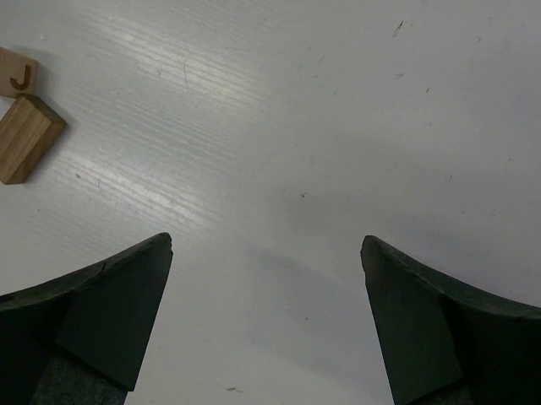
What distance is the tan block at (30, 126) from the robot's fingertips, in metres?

Around 0.192 meters to the tan block at (30, 126).

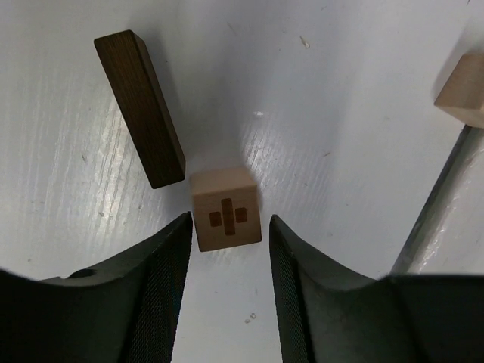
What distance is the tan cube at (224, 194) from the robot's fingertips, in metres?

Around 0.023 meters to the tan cube at (224, 194).

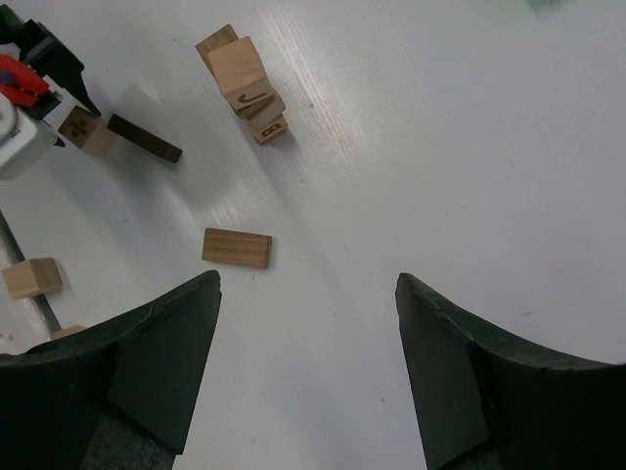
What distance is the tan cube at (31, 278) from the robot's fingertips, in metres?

Around 0.327 meters to the tan cube at (31, 278).

